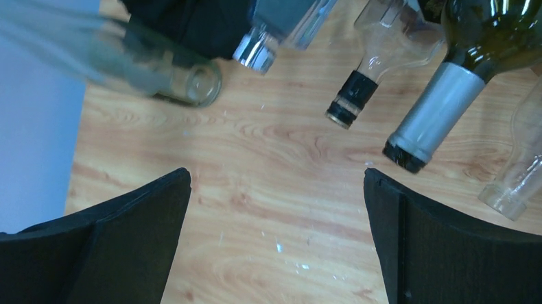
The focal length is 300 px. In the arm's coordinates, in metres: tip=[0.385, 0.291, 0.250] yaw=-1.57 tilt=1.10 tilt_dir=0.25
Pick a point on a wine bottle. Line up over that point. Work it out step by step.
Wine bottle: pixel (512, 19)
Going straight down, the gripper lands at: (364, 184)
Gap right in the image ~ 0.118 m
Gap up in the image ~ 0.085 m
Image right, in the arm's axes = (cos(yaw), sin(yaw)) = (cos(-1.57), sin(-1.57)) = (0.001, -1.000)
Image up, in the arm's axes = (-sin(yaw), cos(yaw)) = (1.000, 0.001)
Move = gap right * image right + gap up * image up = 0.118 * (0.001, -1.000) + 0.085 * (1.000, 0.001) = (0.085, -0.118) m
Goal = tip + move = (0.385, 0.291) + (0.085, -0.118) = (0.470, 0.173) m
Distance to move = sqrt(0.085**2 + (-0.118)**2) = 0.145 m
Lined up before the move (within 0.02 m)? 0.145 >= 0.02, so no
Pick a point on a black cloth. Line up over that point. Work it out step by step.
Black cloth: pixel (193, 7)
Going straight down, the gripper lands at: (364, 184)
Gap right in the image ~ -0.217 m
Gap up in the image ~ 0.249 m
Image right, in the arm's axes = (cos(yaw), sin(yaw)) = (cos(-1.57), sin(-1.57)) = (0.001, -1.000)
Image up, in the arm's axes = (-sin(yaw), cos(yaw)) = (1.000, 0.001)
Move = gap right * image right + gap up * image up = -0.217 * (0.001, -1.000) + 0.249 * (1.000, 0.001) = (0.249, 0.217) m
Goal = tip + move = (0.385, 0.291) + (0.249, 0.217) = (0.634, 0.508) m
Distance to move = sqrt(0.249**2 + 0.217**2) = 0.330 m
Lined up before the move (within 0.02 m)? 0.330 >= 0.02, so no
